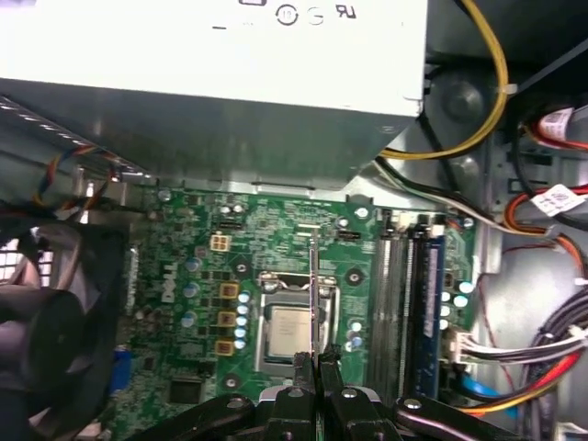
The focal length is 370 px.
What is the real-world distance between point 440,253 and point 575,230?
0.11m

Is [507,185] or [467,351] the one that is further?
[507,185]

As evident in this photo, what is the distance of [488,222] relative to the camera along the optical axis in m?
0.24

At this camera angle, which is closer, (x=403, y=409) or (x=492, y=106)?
(x=403, y=409)

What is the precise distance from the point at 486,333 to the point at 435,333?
0.07 m

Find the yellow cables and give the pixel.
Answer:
[501,75]

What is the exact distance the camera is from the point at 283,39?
0.10 metres

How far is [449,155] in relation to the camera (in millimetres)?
214

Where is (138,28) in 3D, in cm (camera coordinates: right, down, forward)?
(-4.4, -5.7, 10.3)

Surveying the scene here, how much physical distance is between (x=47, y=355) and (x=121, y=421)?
0.420 feet

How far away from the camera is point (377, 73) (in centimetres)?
10.4

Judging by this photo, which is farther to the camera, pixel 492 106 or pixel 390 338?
pixel 492 106

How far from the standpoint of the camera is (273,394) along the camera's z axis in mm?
107

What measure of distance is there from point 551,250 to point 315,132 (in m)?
0.23

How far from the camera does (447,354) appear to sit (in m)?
0.23

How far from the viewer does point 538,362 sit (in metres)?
0.19

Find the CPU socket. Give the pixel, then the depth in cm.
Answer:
[292, 323], 23.5 cm

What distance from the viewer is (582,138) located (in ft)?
0.70

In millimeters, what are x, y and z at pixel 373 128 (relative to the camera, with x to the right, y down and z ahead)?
(26, -32, 118)
